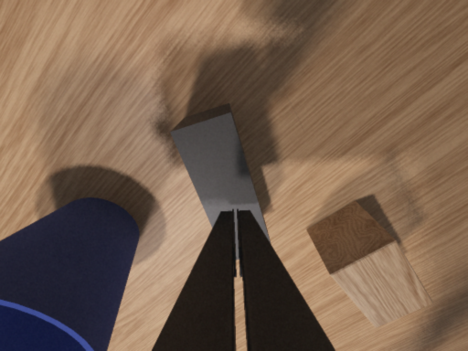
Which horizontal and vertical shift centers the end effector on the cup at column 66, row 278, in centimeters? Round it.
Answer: 7 left / 2 down
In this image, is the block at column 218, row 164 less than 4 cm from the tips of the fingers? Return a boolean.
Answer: true
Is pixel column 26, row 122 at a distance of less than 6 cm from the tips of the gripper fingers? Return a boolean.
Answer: false
